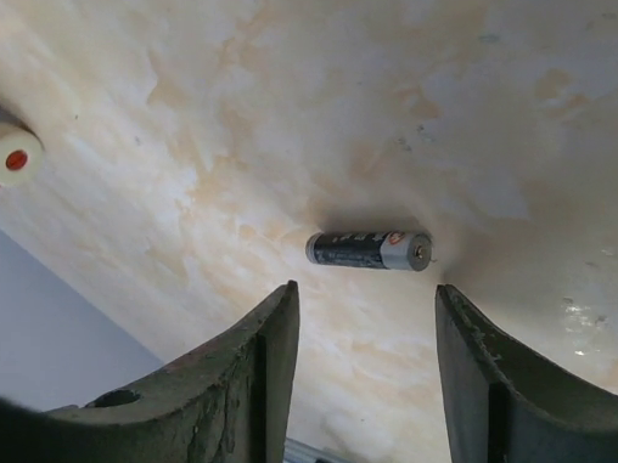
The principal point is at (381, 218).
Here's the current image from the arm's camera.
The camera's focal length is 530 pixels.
How far and in which direction is the battery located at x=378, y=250 from the gripper's fingertips? Give it as x, y, z in millimetres using camera axes x forward, y left, z up.
Answer:
-12, -3, 12
